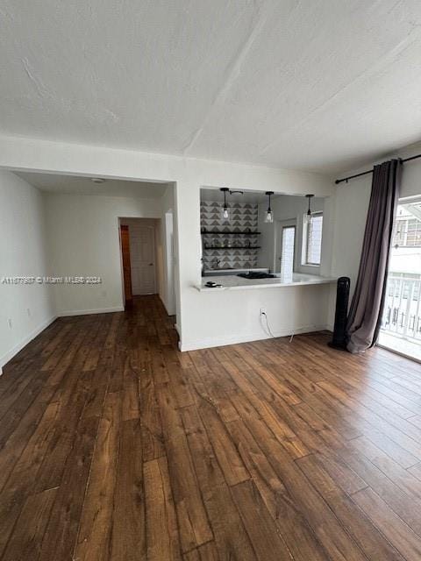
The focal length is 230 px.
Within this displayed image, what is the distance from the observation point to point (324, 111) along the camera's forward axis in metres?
1.88

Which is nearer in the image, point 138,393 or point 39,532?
point 39,532

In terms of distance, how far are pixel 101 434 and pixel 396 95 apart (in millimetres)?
3271

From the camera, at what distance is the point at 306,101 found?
1.73 m

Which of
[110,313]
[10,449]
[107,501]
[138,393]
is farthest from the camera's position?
[110,313]

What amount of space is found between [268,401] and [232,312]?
142 cm

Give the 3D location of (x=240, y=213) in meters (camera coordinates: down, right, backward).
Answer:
(-1.74, 0.78, -6.07)

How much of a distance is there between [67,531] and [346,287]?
352cm

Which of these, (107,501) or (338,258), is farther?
(338,258)

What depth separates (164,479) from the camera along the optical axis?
1414mm

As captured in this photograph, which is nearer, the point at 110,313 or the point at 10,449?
the point at 10,449

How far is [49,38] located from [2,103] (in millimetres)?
904

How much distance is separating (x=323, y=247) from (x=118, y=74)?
3.56 meters

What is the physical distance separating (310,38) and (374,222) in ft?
7.88

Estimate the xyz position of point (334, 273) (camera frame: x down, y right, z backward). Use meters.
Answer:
(-0.12, 2.00, -3.77)

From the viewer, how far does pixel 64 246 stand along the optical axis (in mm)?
4711

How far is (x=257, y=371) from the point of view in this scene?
8.78 ft

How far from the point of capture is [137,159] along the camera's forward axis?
2680 millimetres

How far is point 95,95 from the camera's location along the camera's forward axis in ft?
5.44

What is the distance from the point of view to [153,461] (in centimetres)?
153

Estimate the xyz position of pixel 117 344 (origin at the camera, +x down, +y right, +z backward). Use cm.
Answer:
(94, -135, -342)

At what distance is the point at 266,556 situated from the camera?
1.05 m

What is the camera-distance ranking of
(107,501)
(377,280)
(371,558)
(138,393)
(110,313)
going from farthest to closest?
(110,313) > (377,280) > (138,393) > (107,501) > (371,558)
